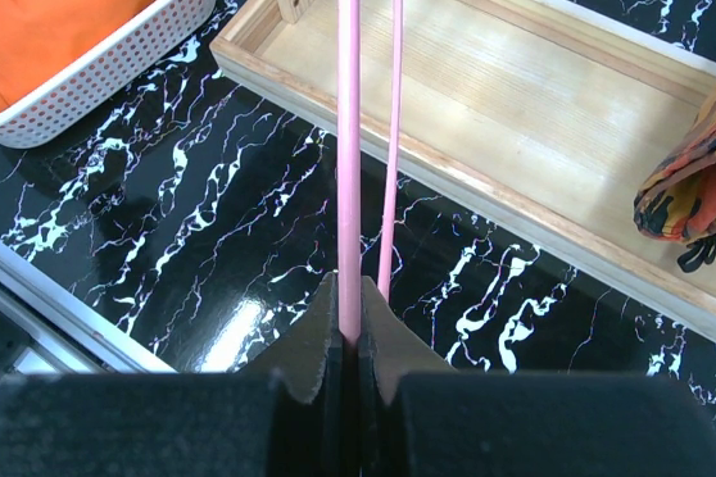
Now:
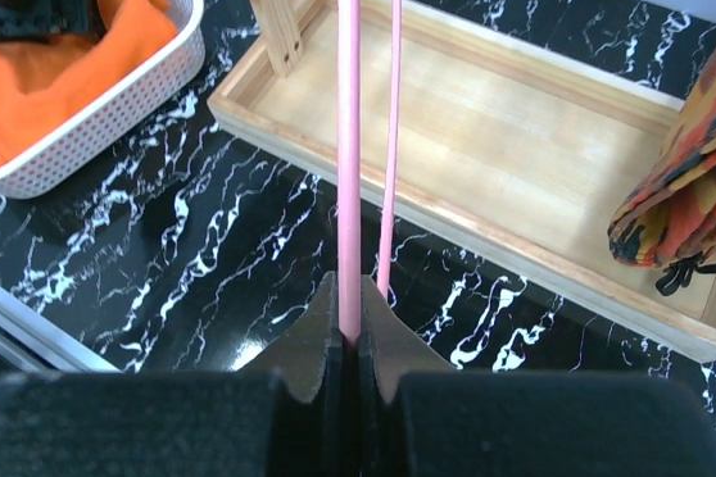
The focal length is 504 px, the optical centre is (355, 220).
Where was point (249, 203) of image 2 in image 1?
[251, 156]
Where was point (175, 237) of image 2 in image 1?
[172, 189]
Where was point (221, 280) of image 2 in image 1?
[220, 235]
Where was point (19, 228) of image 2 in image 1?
[10, 173]
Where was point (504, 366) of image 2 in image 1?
[512, 337]
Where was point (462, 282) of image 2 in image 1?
[472, 248]
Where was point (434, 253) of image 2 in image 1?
[444, 217]
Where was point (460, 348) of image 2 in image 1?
[466, 316]
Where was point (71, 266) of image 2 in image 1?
[63, 214]
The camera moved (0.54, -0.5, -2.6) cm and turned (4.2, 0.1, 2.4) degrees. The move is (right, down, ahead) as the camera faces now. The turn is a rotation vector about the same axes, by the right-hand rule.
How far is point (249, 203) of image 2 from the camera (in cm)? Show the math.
Same point in image 1: (251, 156)
Lens distortion: small
Corrected for the turn = (251, 156) rotated by (-4.2, -0.1, -2.4) degrees = (249, 198)
Disparity in y = 198 − 203 = -5 px, too small to triangulate
Estimated depth ≈ 56.4 cm
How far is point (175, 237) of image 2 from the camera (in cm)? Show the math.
Same point in image 1: (172, 189)
Lens distortion: small
Corrected for the turn = (172, 189) rotated by (-4.2, -0.1, -2.4) degrees = (171, 234)
Disparity in x = 171 − 175 = -4 px, too small to triangulate
Estimated depth ≈ 55.4 cm
